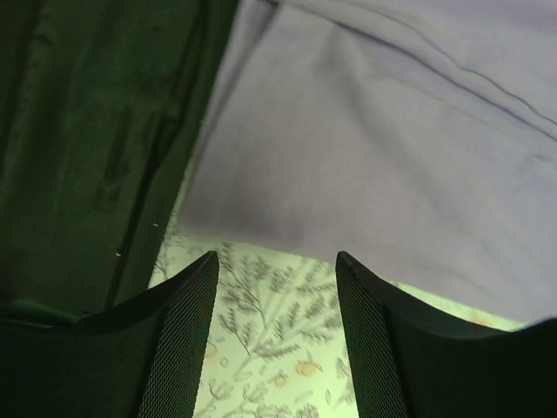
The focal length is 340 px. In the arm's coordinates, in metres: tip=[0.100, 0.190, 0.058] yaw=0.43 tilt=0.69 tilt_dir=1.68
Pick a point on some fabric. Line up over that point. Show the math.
Fabric: pixel (381, 131)
Spot straight below the gripper: (256, 228)
Gap right in the picture ≈ 0.075 m
Gap up in the picture ≈ 0.054 m
Picture right, in the arm's axes = (cos(yaw), sin(yaw)) = (cos(0.43), sin(0.43)) = (0.909, 0.417)
Picture up, in the arm's axes = (-sin(yaw), cos(yaw)) = (-0.417, 0.909)
Move = gap right × picture right + gap up × picture up = 0.075 × (0.909, 0.417) + 0.054 × (-0.417, 0.909) = (0.046, 0.080) m
New position = tip + move = (0.100, 0.190) + (0.046, 0.080) = (0.146, 0.270) m
Length of the move = √(0.046² + 0.080²) = 0.092 m
Lined up already (within 0.02 m)? 0.092 ≥ 0.02, so no
